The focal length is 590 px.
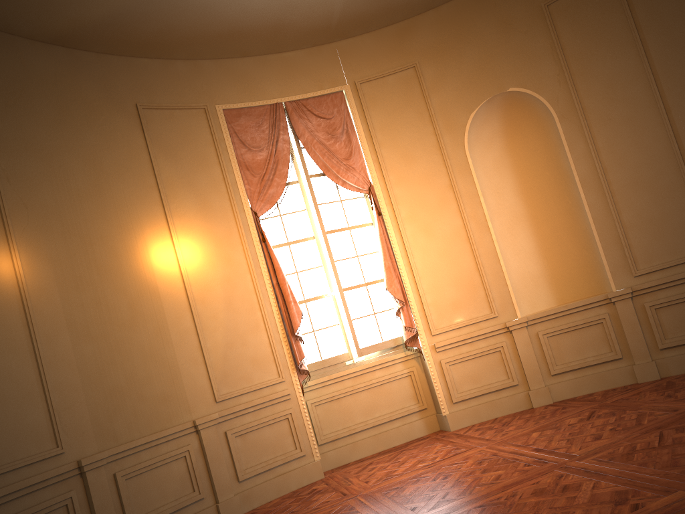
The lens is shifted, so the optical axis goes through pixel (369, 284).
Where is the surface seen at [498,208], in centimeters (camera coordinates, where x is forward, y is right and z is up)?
(635, 137, 81)

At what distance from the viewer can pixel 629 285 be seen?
222 inches

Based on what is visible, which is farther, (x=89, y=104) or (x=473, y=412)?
(x=473, y=412)

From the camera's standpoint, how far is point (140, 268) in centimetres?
505

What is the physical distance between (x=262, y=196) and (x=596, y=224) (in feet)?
10.7

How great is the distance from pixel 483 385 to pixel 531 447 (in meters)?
1.59

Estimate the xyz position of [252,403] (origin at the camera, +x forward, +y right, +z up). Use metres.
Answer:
(5.34, -1.06, -1.08)

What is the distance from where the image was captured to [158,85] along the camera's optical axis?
5.63 meters

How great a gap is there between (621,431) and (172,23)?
495 centimetres

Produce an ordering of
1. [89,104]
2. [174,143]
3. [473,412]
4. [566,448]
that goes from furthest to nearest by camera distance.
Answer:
[473,412], [174,143], [89,104], [566,448]

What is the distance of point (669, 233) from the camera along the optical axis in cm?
539

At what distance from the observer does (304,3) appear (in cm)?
550

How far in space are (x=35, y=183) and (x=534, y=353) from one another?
468 cm

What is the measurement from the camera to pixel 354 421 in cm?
601

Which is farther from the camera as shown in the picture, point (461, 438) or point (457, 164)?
point (457, 164)

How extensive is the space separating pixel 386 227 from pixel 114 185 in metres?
2.60

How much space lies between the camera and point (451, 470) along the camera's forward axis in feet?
14.6

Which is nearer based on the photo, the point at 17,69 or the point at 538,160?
the point at 17,69

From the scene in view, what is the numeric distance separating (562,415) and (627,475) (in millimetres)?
1942

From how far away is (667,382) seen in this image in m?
5.26

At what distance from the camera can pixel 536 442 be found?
178 inches

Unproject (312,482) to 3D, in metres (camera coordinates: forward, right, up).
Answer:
(5.48, -0.53, -1.83)

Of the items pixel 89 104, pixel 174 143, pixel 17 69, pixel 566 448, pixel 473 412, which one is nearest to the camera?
pixel 566 448
